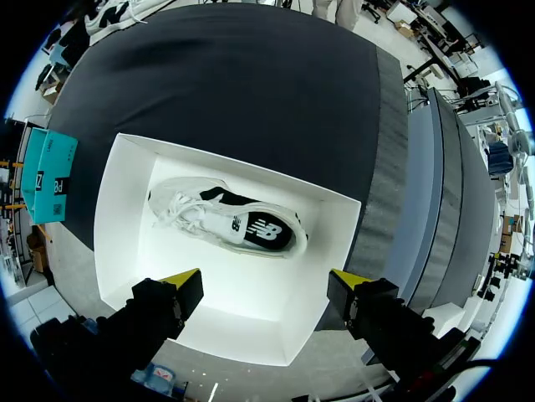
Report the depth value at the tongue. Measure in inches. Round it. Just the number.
10
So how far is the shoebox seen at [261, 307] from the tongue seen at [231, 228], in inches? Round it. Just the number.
9
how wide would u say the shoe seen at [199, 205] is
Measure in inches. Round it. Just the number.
3
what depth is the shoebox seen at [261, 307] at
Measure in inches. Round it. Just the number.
14
